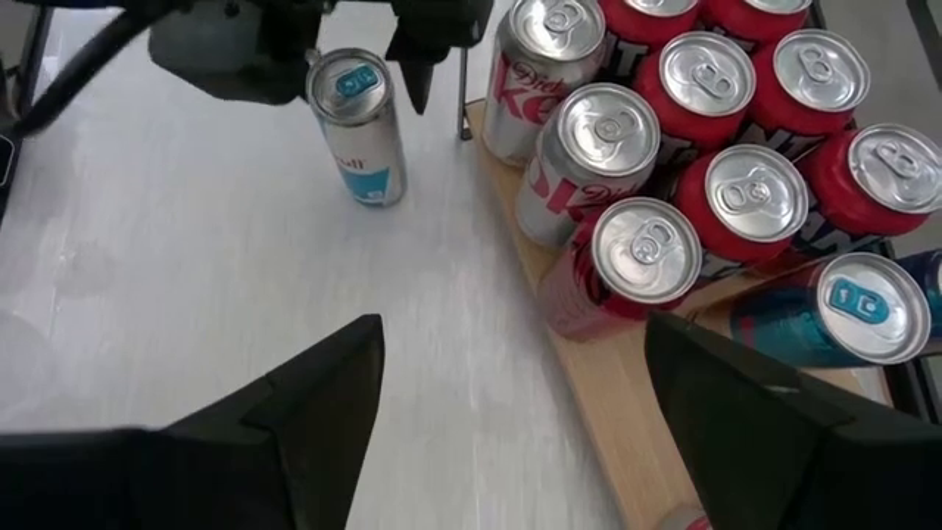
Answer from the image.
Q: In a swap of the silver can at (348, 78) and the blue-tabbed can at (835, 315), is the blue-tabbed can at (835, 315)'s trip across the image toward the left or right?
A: left
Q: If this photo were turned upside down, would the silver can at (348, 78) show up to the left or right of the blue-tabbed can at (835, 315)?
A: right
